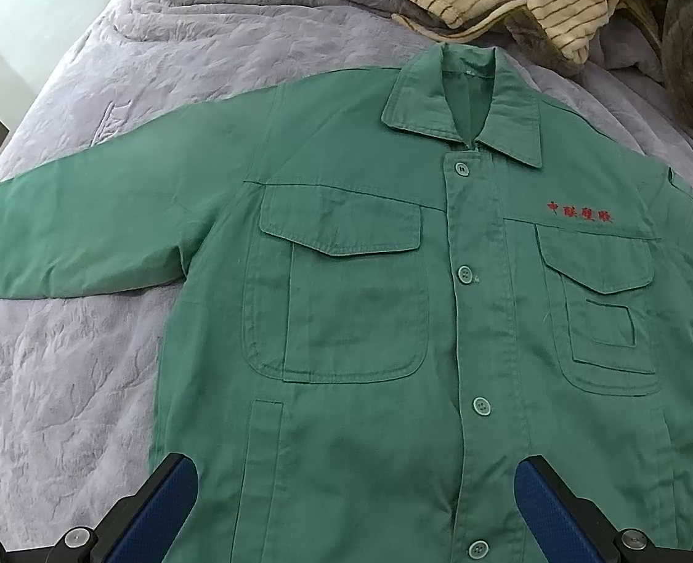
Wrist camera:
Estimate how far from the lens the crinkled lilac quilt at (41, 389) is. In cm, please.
It's roughly 25 cm from the lens.
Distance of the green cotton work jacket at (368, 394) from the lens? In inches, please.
Maybe 10 in.
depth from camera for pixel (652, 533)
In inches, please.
About 7 in.
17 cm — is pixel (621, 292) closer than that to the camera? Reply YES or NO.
NO
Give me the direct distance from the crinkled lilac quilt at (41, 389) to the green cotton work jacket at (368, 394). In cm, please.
About 29 cm.
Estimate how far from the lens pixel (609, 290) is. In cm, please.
I'd estimate 29 cm.
